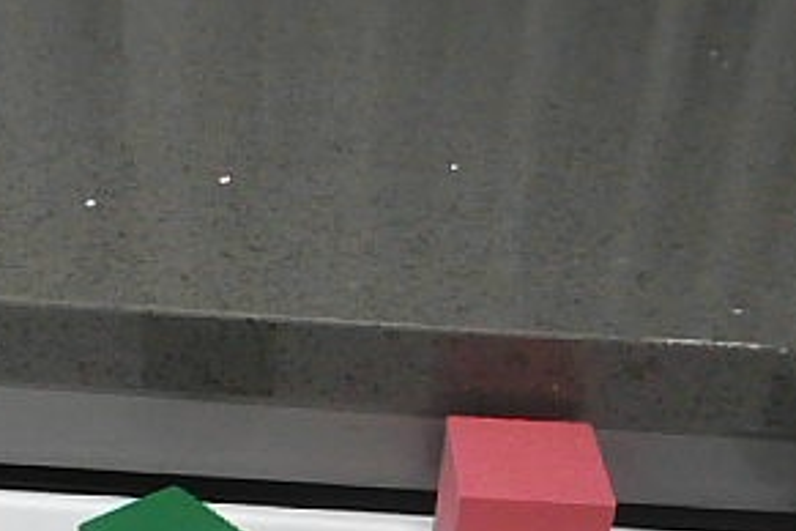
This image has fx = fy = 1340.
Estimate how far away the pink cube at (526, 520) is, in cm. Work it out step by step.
Actual span ≈ 6.4 cm
Edge pixels: (439, 516), (608, 525)
Span in the image = sqrt((608 - 439)^2 + (525 - 516)^2) = 169 px
Depth = focal length * actual span / span in the image = 1340 * 6.4 / 169 = 50.7 cm
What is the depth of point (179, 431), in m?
0.589
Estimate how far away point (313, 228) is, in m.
0.630
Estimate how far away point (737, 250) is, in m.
0.625
